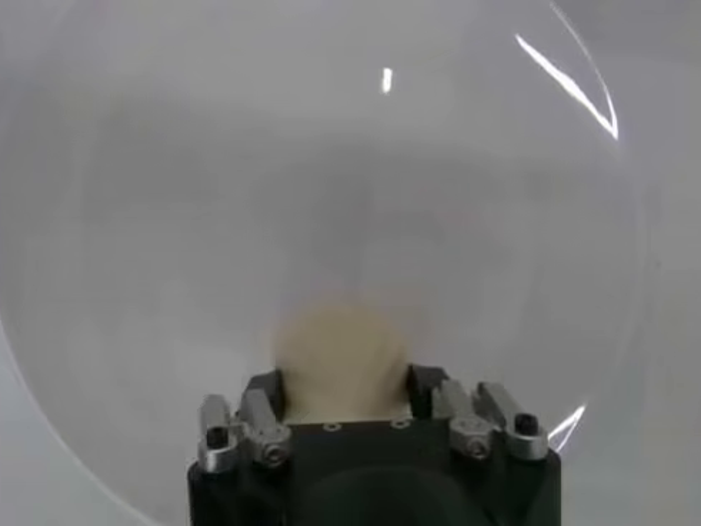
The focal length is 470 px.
| closer: the plate seen at (152,215) or the spot at pixel (374,473) | The spot at pixel (374,473). |
| the spot at pixel (476,282) camera range | 25.9 cm. |
| depth at the spot at pixel (206,149) | 23.2 cm. |
